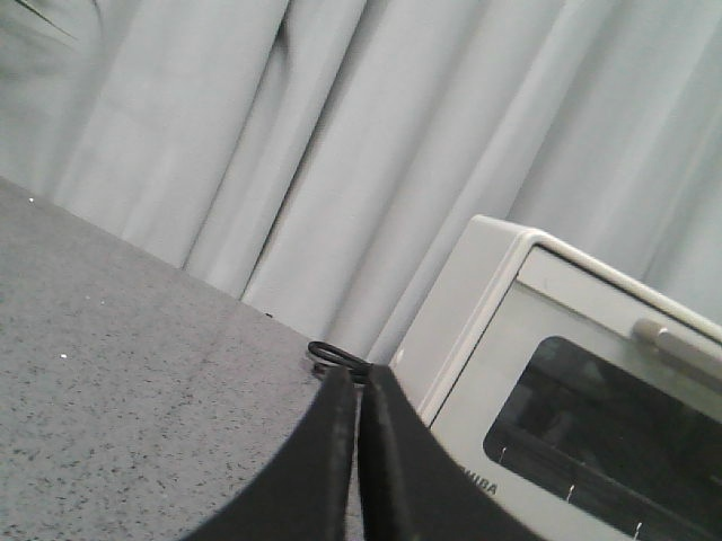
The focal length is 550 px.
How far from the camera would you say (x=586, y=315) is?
1.071 feet

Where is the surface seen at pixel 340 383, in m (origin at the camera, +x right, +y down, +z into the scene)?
(-0.004, 0.024, 0.100)

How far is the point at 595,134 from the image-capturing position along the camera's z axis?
2.034ft

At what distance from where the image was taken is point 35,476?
0.834 ft

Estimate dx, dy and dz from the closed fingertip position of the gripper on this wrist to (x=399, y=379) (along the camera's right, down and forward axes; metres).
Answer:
(0.032, 0.074, 0.338)

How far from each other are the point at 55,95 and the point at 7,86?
0.055 meters

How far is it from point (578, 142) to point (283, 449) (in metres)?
0.617

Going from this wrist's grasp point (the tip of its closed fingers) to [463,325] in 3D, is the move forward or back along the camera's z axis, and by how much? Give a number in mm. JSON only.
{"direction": "forward", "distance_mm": 230}

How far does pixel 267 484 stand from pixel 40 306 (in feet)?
1.317

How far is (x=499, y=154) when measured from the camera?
1.905 ft

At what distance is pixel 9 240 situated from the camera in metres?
0.491

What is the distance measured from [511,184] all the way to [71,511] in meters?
0.491

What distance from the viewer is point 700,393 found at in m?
0.339

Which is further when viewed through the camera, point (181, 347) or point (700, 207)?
point (700, 207)

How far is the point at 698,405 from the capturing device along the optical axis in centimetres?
34.1

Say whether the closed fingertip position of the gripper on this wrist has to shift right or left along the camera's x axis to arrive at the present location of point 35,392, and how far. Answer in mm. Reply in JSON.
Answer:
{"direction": "left", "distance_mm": 180}

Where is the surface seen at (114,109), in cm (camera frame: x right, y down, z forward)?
(-27.8, -15.6, 63.1)

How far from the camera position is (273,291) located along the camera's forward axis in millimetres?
637

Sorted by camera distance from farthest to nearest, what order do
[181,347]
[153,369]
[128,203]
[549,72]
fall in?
[128,203] > [549,72] > [181,347] > [153,369]

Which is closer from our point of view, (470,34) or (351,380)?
(351,380)

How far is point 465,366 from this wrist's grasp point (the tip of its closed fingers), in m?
0.233

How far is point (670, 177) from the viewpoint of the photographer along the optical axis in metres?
0.587

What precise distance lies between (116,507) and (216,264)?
0.400 metres

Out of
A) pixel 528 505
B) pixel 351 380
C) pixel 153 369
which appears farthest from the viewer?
pixel 153 369

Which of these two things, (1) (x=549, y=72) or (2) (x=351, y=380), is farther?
(1) (x=549, y=72)

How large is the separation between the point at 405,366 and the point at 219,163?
12.92 inches

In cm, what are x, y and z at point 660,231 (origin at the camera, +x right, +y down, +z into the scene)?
(32.0, -1.8, 60.0)
